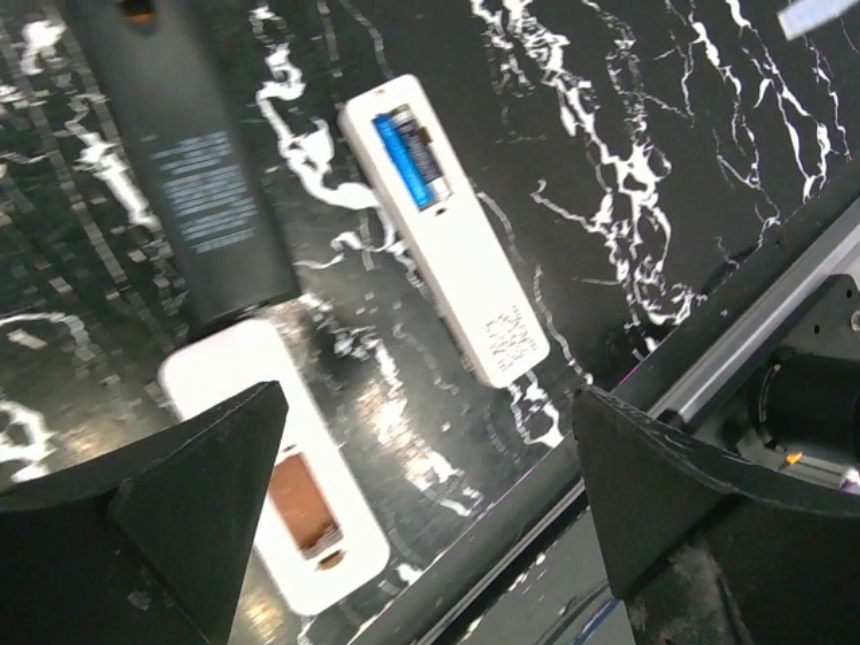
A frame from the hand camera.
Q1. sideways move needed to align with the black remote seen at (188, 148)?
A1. Left: 9.5 centimetres

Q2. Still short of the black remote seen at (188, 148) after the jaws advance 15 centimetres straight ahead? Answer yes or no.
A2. No

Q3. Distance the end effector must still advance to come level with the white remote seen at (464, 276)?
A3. 9.5 centimetres

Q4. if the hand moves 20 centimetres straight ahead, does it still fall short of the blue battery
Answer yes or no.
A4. No

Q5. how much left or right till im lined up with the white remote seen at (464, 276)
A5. Right: 1.6 centimetres

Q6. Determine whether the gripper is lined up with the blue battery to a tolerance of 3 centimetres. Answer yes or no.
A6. Yes

